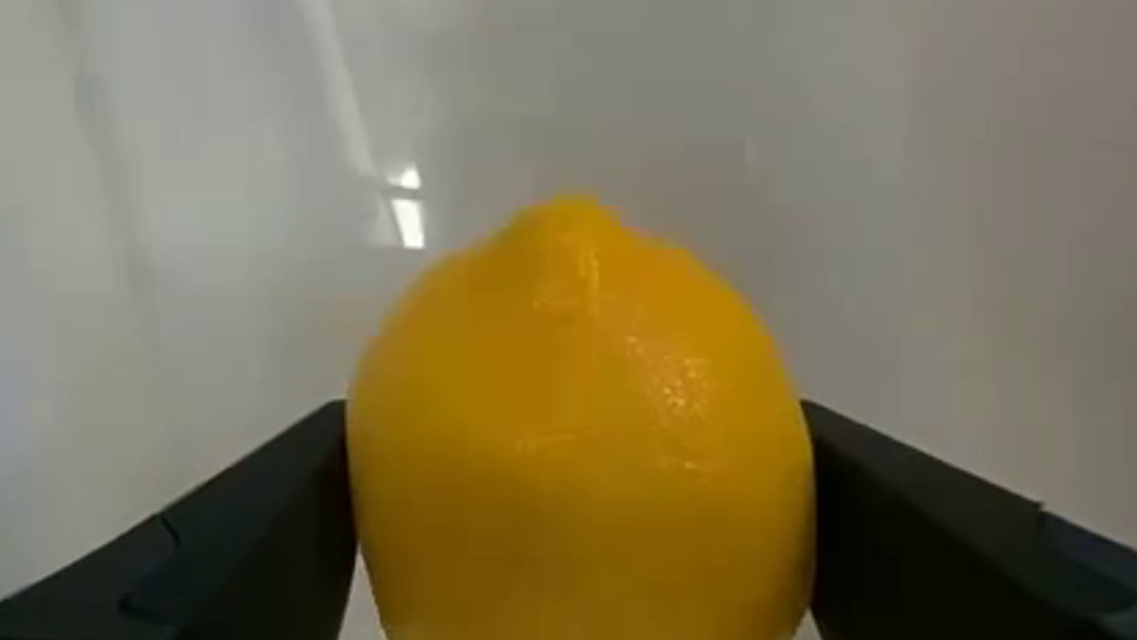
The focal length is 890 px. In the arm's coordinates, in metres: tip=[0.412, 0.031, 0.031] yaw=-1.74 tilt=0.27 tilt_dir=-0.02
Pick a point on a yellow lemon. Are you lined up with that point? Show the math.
Yellow lemon: at (578, 493)
Spot straight below the gripper: (595, 456)
Gap right in the picture ~ -0.003 m
Gap up in the picture ~ 0.007 m (measured parallel to the ground, though from here the point appears below the landing spot)
Picture right, in the arm's axes = (cos(yaw), sin(yaw)) = (cos(-1.74), sin(-1.74)) = (-0.168, -0.986)
Picture up, in the arm's axes = (-sin(yaw), cos(yaw)) = (0.986, -0.168)
Move = gap right * picture right + gap up * picture up = -0.003 * (-0.168, -0.986) + 0.007 * (0.986, -0.168) = (0.007, 0.002) m
Target = tip + move = (0.412, 0.031) + (0.007, 0.002) = (0.419, 0.033) m
Length of the move = sqrt(0.007**2 + 0.002**2) = 0.007 m
Lined up (within 0.02 m)? 0.007 < 0.02, so yes
